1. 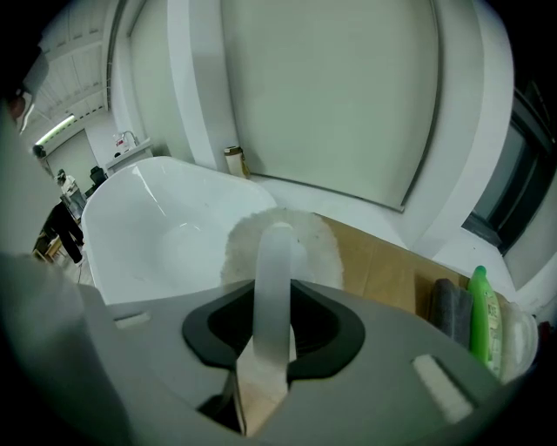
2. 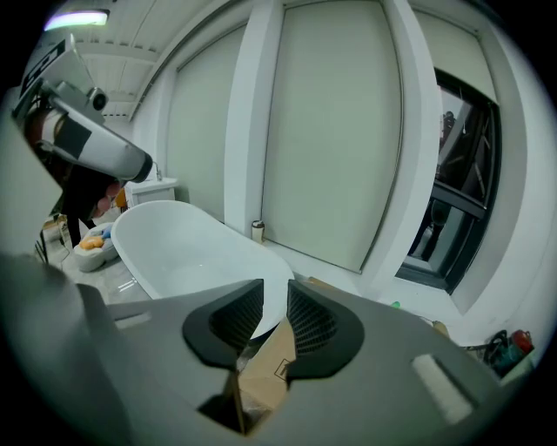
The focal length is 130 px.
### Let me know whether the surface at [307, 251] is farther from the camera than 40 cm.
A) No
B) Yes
B) Yes

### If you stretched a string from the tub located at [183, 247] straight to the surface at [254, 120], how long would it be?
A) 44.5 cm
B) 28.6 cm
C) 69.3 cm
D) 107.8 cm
D) 107.8 cm

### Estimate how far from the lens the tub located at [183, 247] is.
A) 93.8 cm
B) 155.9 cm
A) 93.8 cm

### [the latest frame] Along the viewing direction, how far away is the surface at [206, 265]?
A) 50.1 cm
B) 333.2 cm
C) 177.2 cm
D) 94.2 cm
D) 94.2 cm

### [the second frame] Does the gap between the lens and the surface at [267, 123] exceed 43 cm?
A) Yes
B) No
A) Yes

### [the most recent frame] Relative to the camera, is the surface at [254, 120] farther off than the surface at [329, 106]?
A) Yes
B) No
A) Yes

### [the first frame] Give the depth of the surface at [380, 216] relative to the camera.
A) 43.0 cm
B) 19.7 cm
A) 43.0 cm

